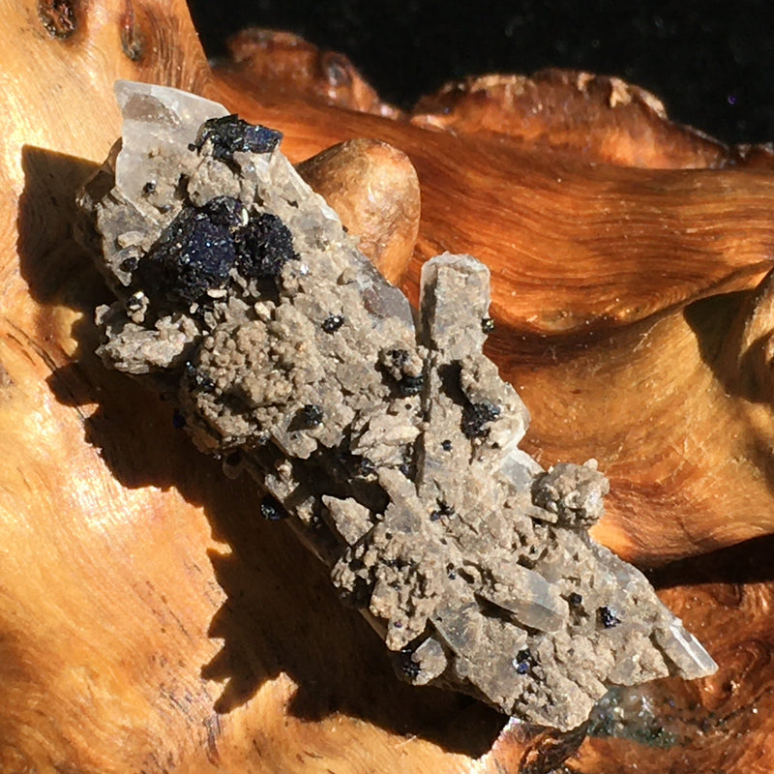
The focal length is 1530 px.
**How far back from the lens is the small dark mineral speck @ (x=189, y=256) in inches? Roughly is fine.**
About 4 in

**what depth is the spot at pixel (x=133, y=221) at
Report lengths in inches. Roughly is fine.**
About 4 in

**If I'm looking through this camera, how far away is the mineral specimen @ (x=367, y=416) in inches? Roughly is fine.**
About 4 in

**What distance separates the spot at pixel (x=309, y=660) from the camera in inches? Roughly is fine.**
About 4 in

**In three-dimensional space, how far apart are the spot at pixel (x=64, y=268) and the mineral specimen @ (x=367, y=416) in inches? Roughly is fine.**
About 1 in

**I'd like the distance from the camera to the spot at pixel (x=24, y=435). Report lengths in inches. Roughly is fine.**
About 4 in

